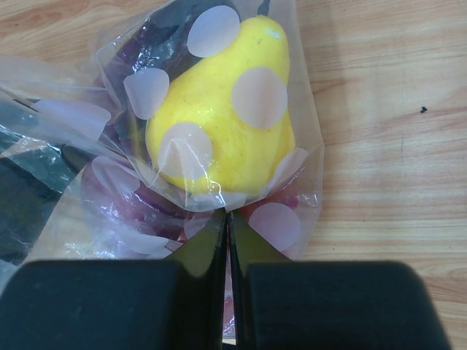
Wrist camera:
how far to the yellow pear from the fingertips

Around 0.042 metres.

